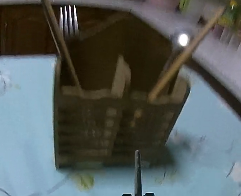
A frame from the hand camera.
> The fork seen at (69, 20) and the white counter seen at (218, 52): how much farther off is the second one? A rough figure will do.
55 centimeters, approximately.
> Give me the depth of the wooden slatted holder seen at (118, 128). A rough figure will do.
It's about 25 centimeters away.
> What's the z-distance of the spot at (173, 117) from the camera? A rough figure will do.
I'd estimate 26 centimeters.
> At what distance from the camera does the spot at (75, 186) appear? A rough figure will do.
Estimated at 25 centimeters.
